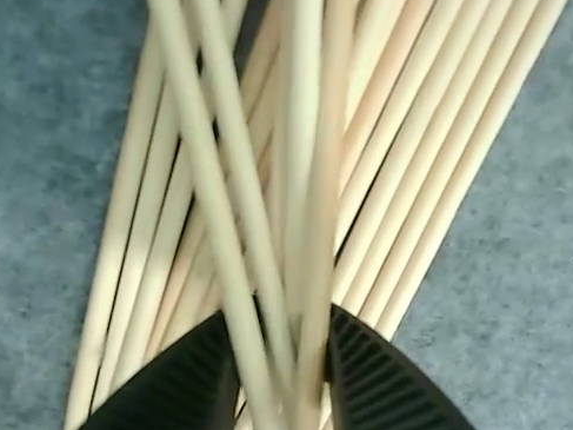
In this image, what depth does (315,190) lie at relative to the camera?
0.367 ft

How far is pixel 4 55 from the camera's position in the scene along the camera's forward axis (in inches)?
4.63

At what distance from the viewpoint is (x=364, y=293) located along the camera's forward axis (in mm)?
138

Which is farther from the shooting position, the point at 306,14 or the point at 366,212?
the point at 366,212

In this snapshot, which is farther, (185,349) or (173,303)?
(173,303)

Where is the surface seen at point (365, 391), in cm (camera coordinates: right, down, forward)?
(1.4, 3.2, 9.6)

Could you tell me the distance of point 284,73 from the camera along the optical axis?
11.0 cm

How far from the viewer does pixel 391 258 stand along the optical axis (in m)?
0.136

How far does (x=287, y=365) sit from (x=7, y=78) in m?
0.088

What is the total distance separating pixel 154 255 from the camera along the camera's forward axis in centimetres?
13.0

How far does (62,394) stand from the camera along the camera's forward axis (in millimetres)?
145

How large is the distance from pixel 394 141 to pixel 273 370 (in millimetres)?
61

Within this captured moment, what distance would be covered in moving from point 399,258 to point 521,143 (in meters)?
0.042

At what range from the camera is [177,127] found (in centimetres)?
12.2

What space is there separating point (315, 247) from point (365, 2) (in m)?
0.052

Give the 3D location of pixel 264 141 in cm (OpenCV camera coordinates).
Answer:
(-0.5, -1.6, 11.7)

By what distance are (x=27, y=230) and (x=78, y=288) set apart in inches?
0.72

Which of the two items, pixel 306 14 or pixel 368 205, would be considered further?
pixel 368 205

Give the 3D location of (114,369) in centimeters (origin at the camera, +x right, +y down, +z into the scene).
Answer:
(-4.4, 4.0, 13.9)

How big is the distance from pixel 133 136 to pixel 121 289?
0.038 m

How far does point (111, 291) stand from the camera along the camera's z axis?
13.3 cm
